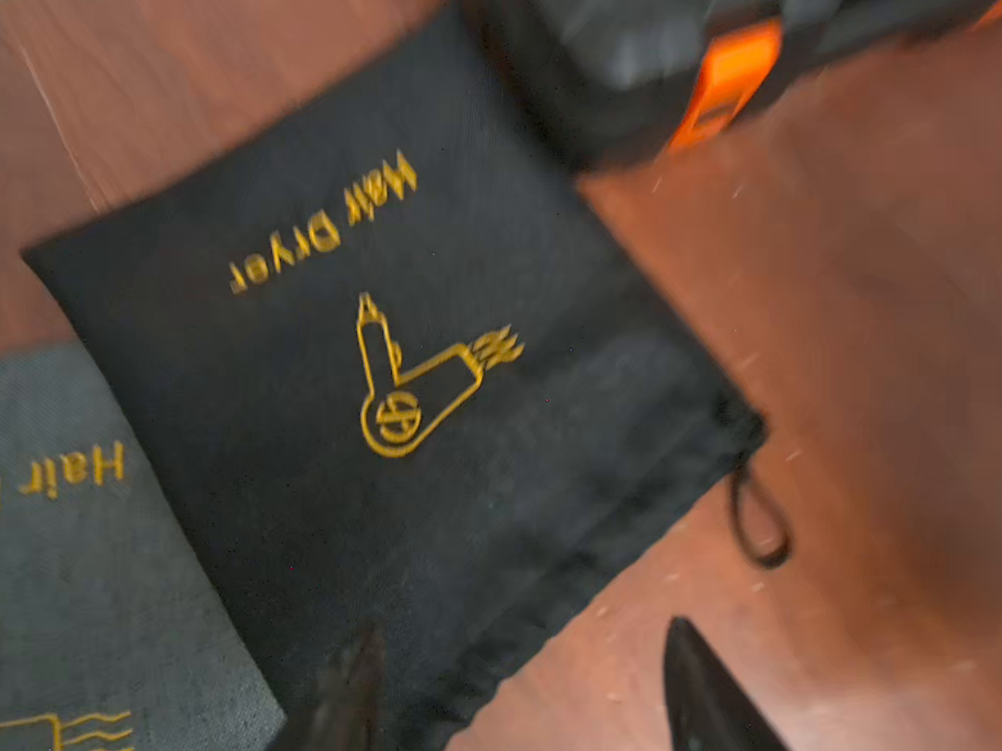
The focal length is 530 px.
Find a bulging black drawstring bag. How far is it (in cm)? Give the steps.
Pixel: (431, 412)
Edges: (221, 157), (566, 621)
Span in the image = √((566 − 221)² + (621 − 157)²) = 578 px
Actual span ≈ 24.8 cm
Depth = focal length × actual span / span in the image = 530 × 24.8 / 578 = 22.7 cm
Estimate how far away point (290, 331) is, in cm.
23.1
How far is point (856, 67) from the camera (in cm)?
32.0
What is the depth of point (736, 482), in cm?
23.1
